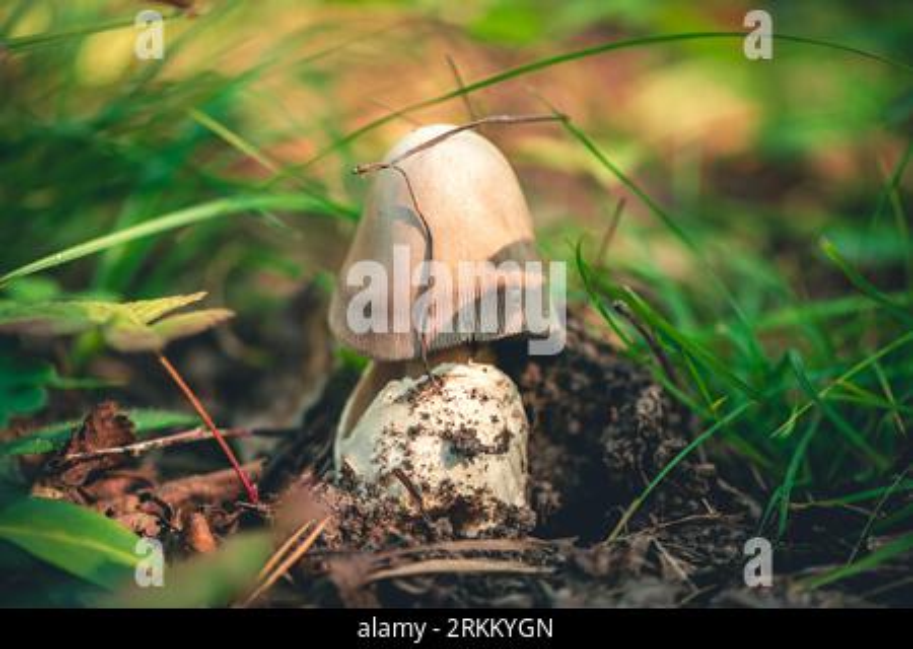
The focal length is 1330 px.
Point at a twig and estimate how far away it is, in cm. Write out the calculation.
Location: (455, 132)
Opposite edges: (354, 169), (565, 116)
Span in the image = √((565 - 354)² + (169 - 116)²) = 218 px
True span ≈ 4.7 cm
Distance from the camera = focal length · true span / span in the image = 1330 · 4.7 / 218 = 28.7 cm
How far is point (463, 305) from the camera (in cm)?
29.2
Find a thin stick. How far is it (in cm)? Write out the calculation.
Location: (157, 443)
Opposite edges: (61, 459), (252, 430)
Span in the image = √((252 - 61)² + (459 - 430)²) = 193 px
True span ≈ 4.5 cm
Distance from the camera = focal length · true span / span in the image = 1330 · 4.5 / 193 = 31.0 cm
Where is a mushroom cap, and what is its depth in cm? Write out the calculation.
Location: (457, 236)
Opposite edges: (402, 359), (477, 134)
Span in the image = √((477 - 402)² + (359 - 134)²) = 237 px
True span ≈ 5.3 cm
Distance from the camera = focal length · true span / span in the image = 1330 · 5.3 / 237 = 29.7 cm
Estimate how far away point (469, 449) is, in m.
0.29
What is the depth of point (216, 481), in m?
0.32
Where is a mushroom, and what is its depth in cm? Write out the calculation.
Location: (439, 327)
Opposite edges: (435, 510), (443, 124)
Span in the image = √((443 - 435)² + (510 - 124)²) = 386 px
True span ≈ 8.6 cm
Distance from the camera = focal length · true span / span in the image = 1330 · 8.6 / 386 = 29.6 cm
